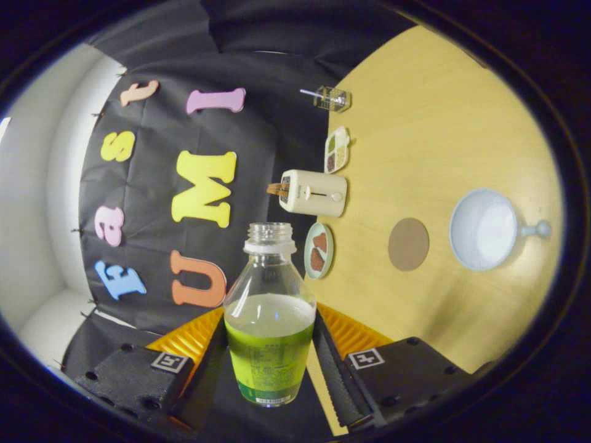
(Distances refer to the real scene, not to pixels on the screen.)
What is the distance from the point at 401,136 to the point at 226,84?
841 millimetres

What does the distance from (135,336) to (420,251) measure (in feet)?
4.327

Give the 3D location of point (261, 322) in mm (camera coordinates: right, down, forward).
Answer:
(-17, 63, 94)

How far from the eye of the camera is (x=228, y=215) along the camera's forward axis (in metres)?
0.807

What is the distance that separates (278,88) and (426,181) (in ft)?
2.709

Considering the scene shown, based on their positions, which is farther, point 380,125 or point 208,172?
point 208,172

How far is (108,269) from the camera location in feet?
2.397

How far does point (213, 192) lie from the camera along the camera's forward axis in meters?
0.786

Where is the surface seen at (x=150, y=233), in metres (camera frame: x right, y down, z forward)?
(-0.692, 0.064, 0.768)

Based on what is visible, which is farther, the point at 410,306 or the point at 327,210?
the point at 327,210

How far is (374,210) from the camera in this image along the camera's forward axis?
1.392 ft

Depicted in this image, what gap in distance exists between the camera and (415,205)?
29.6cm

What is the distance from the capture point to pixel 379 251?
1.245ft

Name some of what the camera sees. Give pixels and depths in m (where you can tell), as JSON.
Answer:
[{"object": "round brown coaster", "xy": [408, 244], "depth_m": 0.299}, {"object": "pale blue cup", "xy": [482, 229]}, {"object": "bottle", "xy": [269, 320], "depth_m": 0.095}, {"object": "wooden table", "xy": [444, 123]}]

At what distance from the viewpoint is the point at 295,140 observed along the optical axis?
78.3 centimetres

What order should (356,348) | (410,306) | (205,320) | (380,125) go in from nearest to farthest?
1. (356,348)
2. (205,320)
3. (410,306)
4. (380,125)

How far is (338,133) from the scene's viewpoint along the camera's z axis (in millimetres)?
565

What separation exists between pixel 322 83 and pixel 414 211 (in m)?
0.867
